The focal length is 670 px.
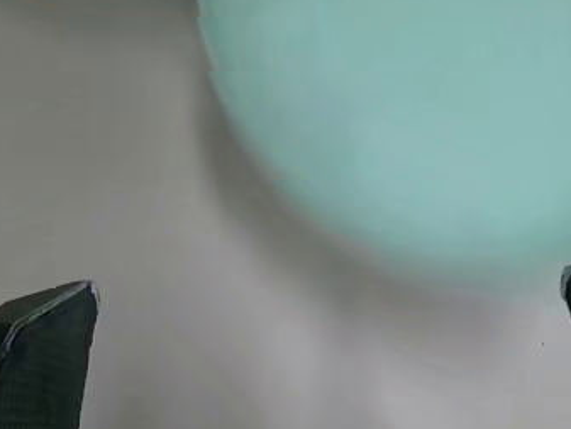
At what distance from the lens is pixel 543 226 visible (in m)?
0.241

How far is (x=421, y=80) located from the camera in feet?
0.827

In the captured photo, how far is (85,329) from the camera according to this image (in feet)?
0.316

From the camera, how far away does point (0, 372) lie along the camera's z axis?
0.067 metres

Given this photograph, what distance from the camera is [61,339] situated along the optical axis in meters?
0.085

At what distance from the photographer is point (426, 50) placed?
0.255 metres

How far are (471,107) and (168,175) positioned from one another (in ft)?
0.376

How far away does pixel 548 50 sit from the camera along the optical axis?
0.855 feet

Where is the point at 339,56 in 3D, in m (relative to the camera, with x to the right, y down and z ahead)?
(0.020, -0.058, 0.251)

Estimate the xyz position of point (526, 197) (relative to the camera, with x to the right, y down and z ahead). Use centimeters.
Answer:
(8.6, -0.6, 24.4)

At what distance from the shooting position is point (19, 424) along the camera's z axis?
0.228 feet
